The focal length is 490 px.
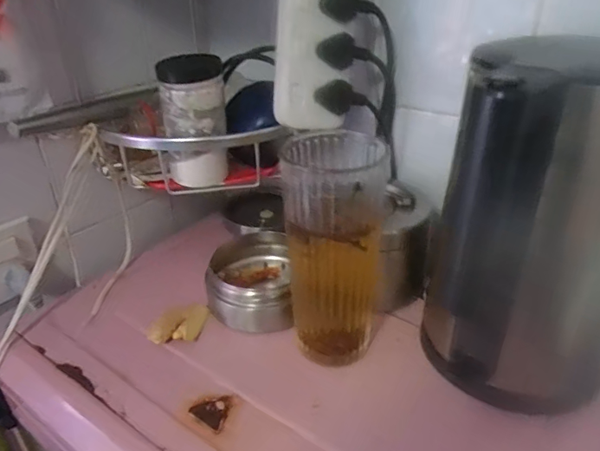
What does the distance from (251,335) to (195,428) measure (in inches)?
4.44

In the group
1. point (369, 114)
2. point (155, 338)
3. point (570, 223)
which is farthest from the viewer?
point (369, 114)

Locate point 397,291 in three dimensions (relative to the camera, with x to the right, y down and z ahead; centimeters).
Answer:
(9.7, 6.6, 48.8)

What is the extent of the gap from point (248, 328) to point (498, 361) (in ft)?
0.757

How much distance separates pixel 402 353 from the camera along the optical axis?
44.9 cm

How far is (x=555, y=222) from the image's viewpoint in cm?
34.3

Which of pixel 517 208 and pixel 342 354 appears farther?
pixel 342 354

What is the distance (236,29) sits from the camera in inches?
26.83

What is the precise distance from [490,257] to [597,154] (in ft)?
0.325

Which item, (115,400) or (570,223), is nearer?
(570,223)

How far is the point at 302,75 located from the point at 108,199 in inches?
10.67

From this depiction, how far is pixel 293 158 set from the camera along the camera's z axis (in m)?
0.379

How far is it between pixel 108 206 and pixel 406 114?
35.6cm

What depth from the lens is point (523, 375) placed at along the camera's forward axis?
1.227 feet

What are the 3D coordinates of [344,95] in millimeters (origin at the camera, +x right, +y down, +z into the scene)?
(43, -126, 479)

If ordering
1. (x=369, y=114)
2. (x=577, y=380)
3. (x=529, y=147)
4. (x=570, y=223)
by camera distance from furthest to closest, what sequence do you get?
(x=369, y=114), (x=577, y=380), (x=570, y=223), (x=529, y=147)

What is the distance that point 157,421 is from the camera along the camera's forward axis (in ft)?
1.293

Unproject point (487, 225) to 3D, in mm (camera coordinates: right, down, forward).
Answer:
(113, 0, 297)

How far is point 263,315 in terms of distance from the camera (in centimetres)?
48.1

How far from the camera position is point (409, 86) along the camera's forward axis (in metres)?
0.524

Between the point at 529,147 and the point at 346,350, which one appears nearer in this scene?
the point at 529,147

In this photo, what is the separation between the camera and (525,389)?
0.377 metres

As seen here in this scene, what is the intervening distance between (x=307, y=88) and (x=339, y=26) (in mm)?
65
